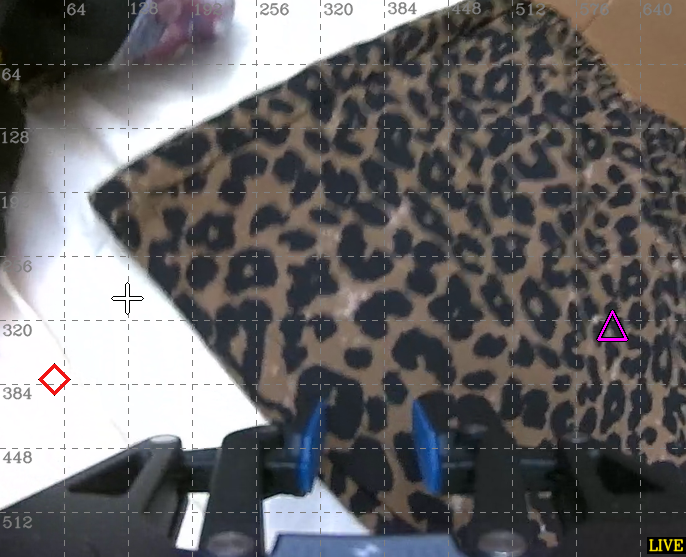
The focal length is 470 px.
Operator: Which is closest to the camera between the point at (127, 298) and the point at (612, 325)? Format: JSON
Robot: {"value": "point at (127, 298)"}
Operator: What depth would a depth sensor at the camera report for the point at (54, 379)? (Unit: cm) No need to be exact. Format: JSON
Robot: {"value_cm": 15}
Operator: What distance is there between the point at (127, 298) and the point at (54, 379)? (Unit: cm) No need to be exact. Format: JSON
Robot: {"value_cm": 4}
